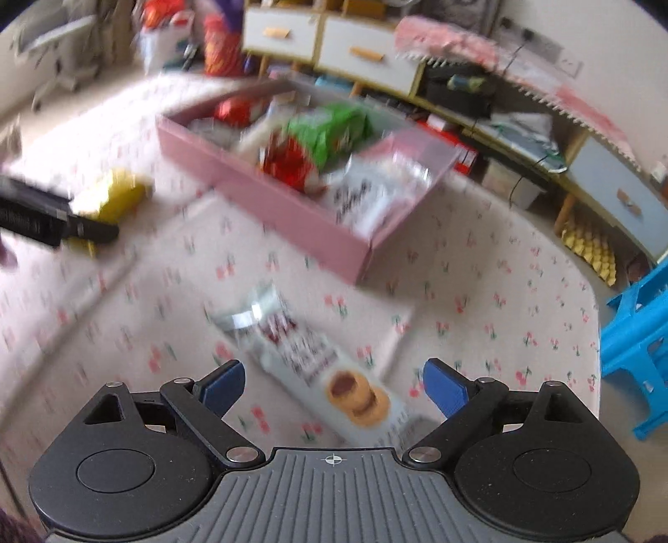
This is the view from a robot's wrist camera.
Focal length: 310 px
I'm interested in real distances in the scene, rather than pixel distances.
Q: how far the spot at (509, 473) from the spot at (145, 203)
A: 11.6 inches
Q: How far away does the spot at (433, 143) sit from the point where this was shot?
A: 11.7 inches
Q: Which object, the spot at (509, 473) or the spot at (145, 203), has more distance to the camera?
A: The spot at (145, 203)
Q: depth check: the spot at (560, 310) beyond the spot at (440, 111)?
A: No
